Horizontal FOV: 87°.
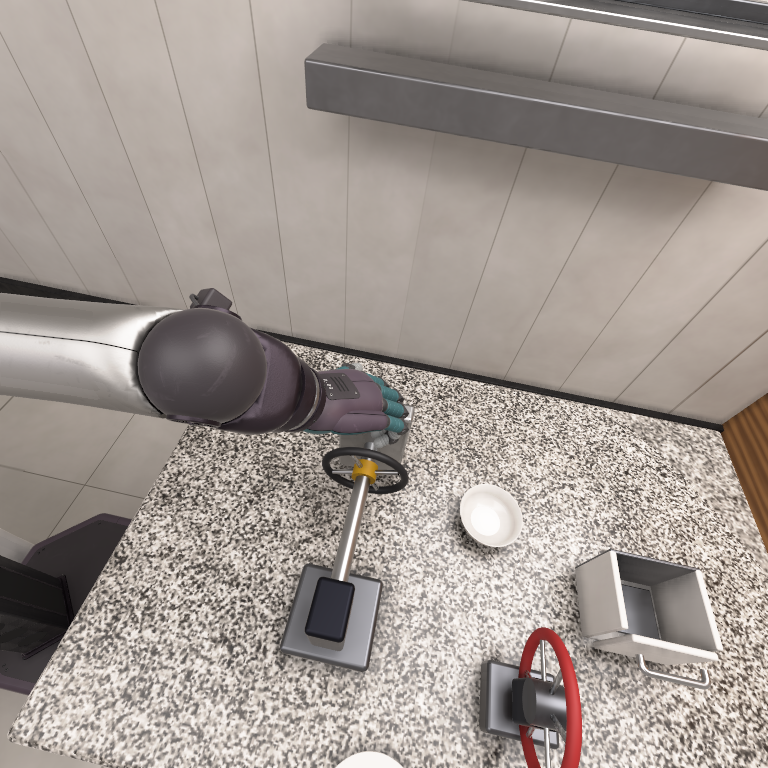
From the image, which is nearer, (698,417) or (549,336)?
(549,336)

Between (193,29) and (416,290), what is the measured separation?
1.16 metres

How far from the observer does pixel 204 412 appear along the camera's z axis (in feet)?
0.79

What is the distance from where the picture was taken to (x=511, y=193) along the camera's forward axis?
4.682ft

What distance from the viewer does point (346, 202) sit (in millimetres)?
1570

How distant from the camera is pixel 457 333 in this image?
199.2cm

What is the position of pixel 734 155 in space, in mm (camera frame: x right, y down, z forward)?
(926, -604, 1055)

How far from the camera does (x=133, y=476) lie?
1774 mm

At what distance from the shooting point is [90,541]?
1.36 m

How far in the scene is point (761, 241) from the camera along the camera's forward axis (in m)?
1.39

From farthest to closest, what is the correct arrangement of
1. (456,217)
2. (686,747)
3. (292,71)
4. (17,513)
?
(17,513), (456,217), (292,71), (686,747)

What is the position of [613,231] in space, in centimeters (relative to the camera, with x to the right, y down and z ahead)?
(84.1, -55.9, 146.3)

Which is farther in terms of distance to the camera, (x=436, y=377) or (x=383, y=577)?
(x=436, y=377)

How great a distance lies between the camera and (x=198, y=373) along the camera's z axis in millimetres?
227

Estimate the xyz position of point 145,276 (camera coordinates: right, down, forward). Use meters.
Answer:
(-1.252, -0.564, 2.094)

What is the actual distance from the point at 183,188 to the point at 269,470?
137.3 cm

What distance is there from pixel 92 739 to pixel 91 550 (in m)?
0.90

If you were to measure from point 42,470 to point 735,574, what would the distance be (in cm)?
243.5

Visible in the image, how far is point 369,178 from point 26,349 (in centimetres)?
146.0

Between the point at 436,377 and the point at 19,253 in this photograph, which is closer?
the point at 436,377

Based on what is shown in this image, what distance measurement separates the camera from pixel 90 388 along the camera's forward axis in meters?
0.24

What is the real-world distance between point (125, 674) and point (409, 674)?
0.48 meters

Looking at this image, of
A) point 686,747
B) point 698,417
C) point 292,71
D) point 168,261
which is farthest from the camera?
point 698,417
